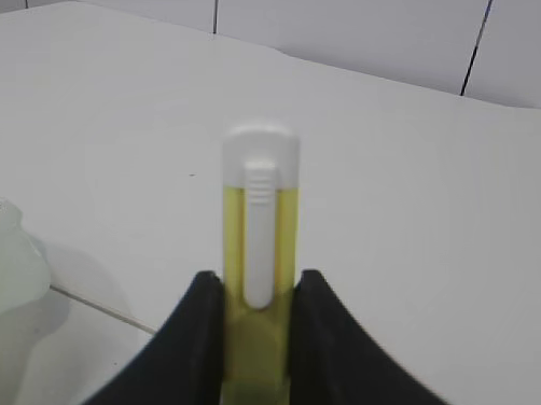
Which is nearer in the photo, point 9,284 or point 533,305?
point 9,284

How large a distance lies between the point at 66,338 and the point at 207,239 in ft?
0.403

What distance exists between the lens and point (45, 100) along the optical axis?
0.566m

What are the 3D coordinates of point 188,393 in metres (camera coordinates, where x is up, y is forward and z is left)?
(-0.026, 0.074, 0.011)

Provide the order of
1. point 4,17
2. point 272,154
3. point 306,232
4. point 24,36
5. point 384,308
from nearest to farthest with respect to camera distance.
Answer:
1. point 272,154
2. point 384,308
3. point 306,232
4. point 24,36
5. point 4,17

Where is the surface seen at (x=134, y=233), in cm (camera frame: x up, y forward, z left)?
(-2.2, 38.7, 10.0)

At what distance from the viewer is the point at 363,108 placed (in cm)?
64.8

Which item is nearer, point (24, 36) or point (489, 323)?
point (489, 323)

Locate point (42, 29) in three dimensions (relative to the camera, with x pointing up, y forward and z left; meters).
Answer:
(0.260, 0.783, 0.343)

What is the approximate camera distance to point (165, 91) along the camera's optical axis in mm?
627

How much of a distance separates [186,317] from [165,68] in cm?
64.7

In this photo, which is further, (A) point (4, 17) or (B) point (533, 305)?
(A) point (4, 17)

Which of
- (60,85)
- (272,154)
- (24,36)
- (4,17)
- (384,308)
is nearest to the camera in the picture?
(272,154)

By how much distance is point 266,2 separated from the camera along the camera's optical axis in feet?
2.618

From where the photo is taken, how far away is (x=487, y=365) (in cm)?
31.7

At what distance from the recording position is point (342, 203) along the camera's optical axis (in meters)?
0.454

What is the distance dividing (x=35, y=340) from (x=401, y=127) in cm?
44.9

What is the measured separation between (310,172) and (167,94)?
228mm

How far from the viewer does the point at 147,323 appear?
31.4cm

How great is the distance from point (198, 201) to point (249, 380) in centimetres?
32.5

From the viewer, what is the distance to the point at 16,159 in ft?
1.493

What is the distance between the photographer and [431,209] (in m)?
0.461

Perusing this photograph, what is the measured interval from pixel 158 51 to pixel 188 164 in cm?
34.4
